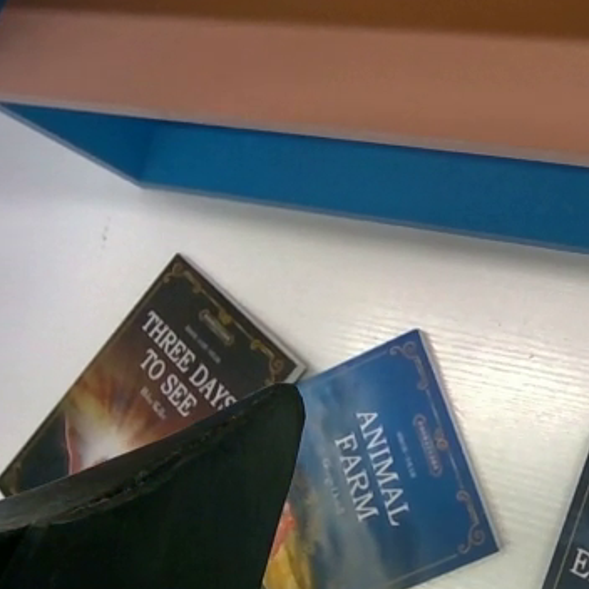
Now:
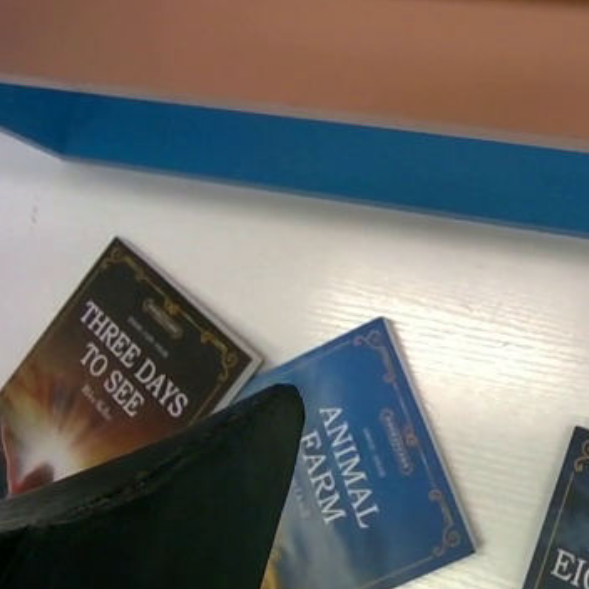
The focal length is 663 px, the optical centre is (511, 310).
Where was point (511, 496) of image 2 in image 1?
[534, 498]
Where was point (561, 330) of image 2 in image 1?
[584, 344]
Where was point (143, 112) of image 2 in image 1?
[207, 143]
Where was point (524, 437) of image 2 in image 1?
[547, 443]
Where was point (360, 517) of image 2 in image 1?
[391, 515]
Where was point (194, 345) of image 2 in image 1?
[245, 352]
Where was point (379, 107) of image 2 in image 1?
[423, 131]
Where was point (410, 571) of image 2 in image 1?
[436, 568]
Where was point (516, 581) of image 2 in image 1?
[536, 580]
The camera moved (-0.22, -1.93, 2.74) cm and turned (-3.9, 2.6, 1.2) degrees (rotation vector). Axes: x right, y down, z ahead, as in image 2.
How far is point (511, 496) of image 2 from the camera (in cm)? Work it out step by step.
Same point in image 1: (534, 498)
Lens distortion: small
With the camera's turn undone = (534, 498) rotated by (3.9, -2.6, -1.2) degrees = (507, 450)
Shift in y = 450 − 496 = -46 px
Pixels from centre = 450 − 310 = 140 px
Depth = (focal length × move down − pixels from centre × move ahead) / shift = (663 × (-1.93) − 140 × 2.74) / (-46) = (-1279.59 − 383.6) / (-46) = -1663.19 / (-46) = 36.2 cm
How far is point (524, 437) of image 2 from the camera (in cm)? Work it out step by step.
Same point in image 1: (547, 443)
Lens distortion: small
With the camera's turn undone = (547, 443) rotated by (3.9, -2.6, -1.2) degrees = (519, 396)
Shift in y = 396 − 437 = -41 px
Pixels from centre = 396 − 310 = 86 px
Depth = (focal length × move down − pixels from centre × move ahead) / shift = (663 × (-1.93) − 86 × 2.74) / (-41) = (-1279.59 − 235.64) / (-41) = -1515.23 / (-41) = 37.0 cm
